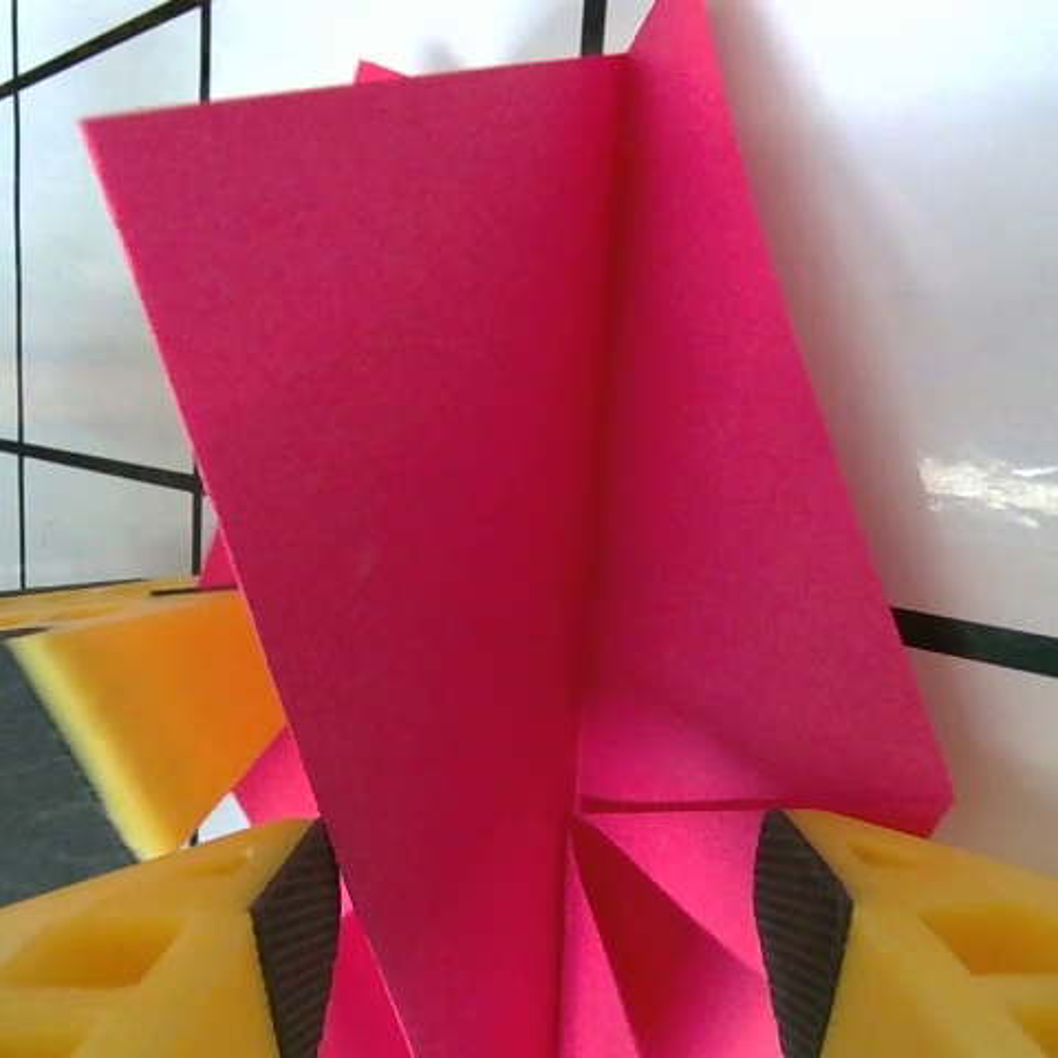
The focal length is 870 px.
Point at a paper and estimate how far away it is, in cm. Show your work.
Pixel: (468, 309)
Edges: (262, 641), (831, 461)
Size in the image = sqrt((831 - 262)**2 + (641 - 461)**2) = 597 px
Physical size ~ 6.3 cm
Depth = focal length * physical size / size in the image = 870 * 6.3 / 597 = 9.2 cm
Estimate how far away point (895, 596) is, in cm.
9.6
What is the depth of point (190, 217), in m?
0.08
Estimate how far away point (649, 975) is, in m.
0.12
